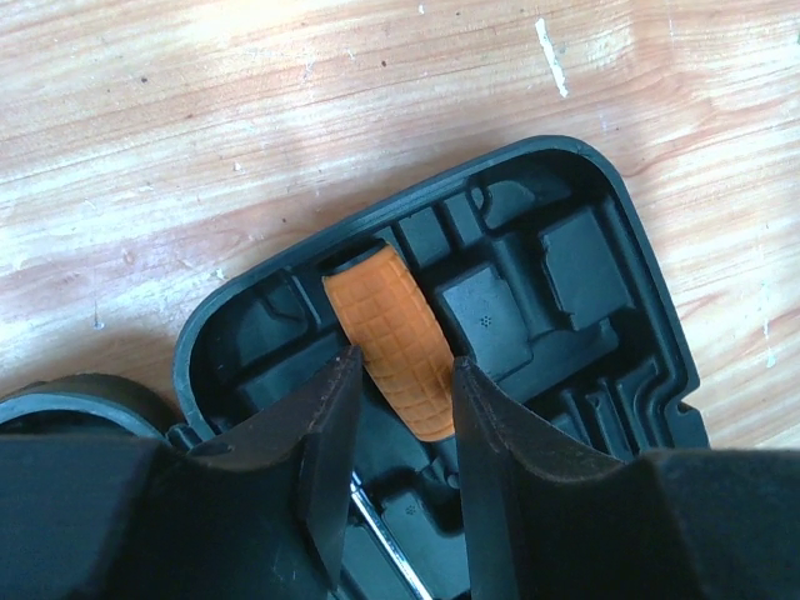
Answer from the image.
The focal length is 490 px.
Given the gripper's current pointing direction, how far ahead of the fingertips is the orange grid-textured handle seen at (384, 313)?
0.7 cm
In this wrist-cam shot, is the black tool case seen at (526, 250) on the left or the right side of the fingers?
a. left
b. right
b
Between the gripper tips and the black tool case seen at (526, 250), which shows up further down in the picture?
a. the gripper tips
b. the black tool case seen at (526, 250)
a
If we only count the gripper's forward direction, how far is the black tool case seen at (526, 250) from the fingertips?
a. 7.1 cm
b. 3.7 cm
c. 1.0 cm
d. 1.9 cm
b
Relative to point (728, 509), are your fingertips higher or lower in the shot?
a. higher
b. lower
a
